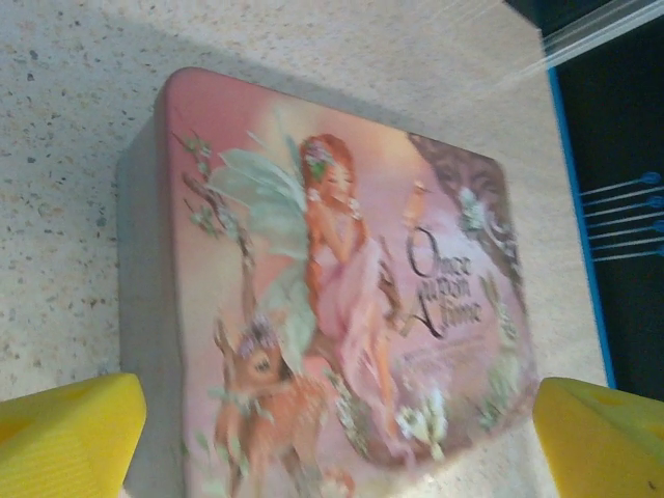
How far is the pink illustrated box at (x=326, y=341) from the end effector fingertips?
I'd put it at 7.3 cm.
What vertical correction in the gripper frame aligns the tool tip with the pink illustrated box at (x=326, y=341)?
You'd move 3.6 cm down.
